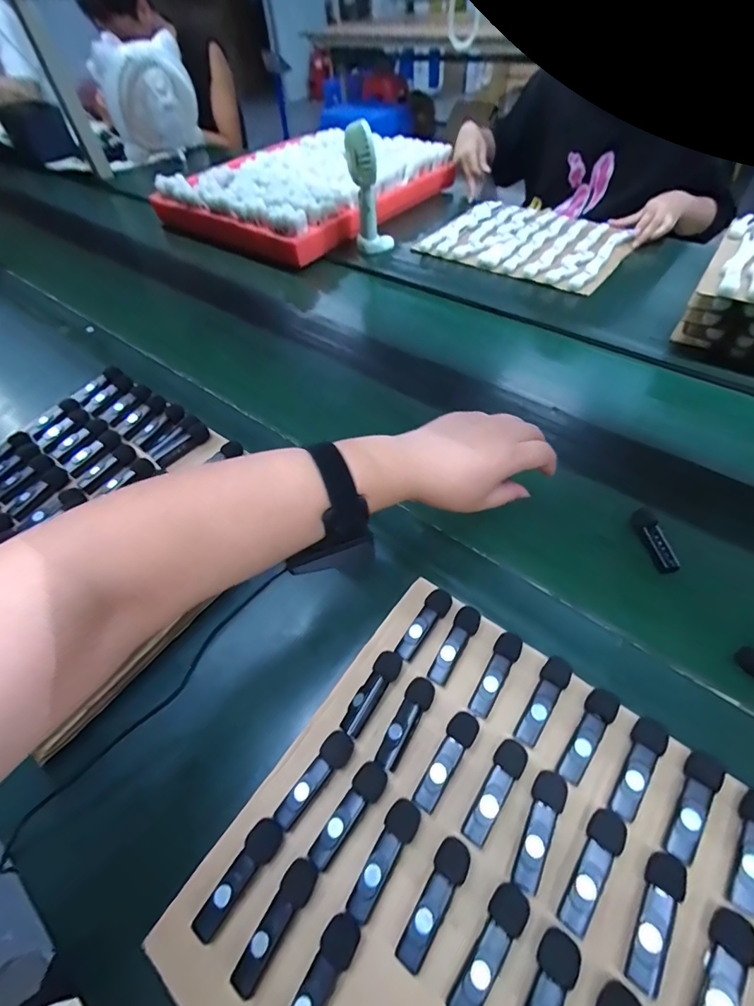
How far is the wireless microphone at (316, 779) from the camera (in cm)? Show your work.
Opposite edges: (347, 735), (281, 827)
Physical span across the line of sight ≈ 7.8 cm
Span in the image = sqrt((347 - 281)^2 + (827 - 735)^2) = 113 px
Focal length ≈ 430 px
Depth = focal length * physical span / span in the image = 430 * 7.8 / 113 = 29.7 cm
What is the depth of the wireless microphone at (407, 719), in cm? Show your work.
Opposite edges: (427, 679), (383, 767)
Physical span across the line of sight ≈ 7.0 cm
Span in the image = sqrt((427 - 383)^2 + (767 - 679)^2) = 98 px
Depth = focal length * physical span / span in the image = 430 * 7.0 / 98 = 30.7 cm
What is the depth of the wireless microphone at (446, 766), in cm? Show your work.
Opposite edges: (470, 714), (422, 810)
Physical span across the line of sight ≈ 7.3 cm
Span in the image = sqrt((470 - 422)^2 + (810 - 714)^2) = 107 px
Depth = focal length * physical span / span in the image = 430 * 7.3 / 107 = 29.3 cm
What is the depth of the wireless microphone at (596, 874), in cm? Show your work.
Opposite edges: (614, 812), (572, 933)
Physical span across the line of sight ≈ 7.5 cm
Span in the image = sqrt((614 - 572)^2 + (933 - 812)^2) = 128 px
Depth = focal length * physical span / span in the image = 430 * 7.5 / 128 = 25.2 cm
